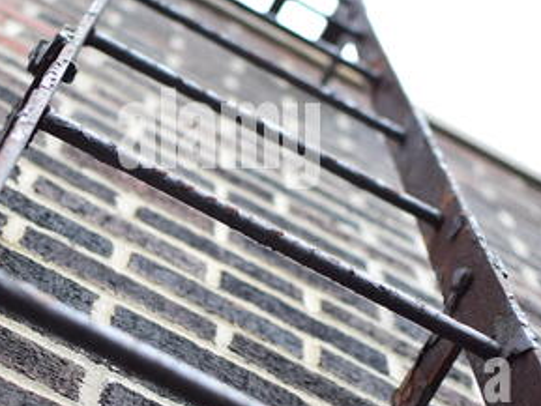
The ladder rung near (270, 236) — how long is it?
A. 194.0 centimetres B. 66.3 centimetres C. 38.8 centimetres D. 113.4 centimetres
C

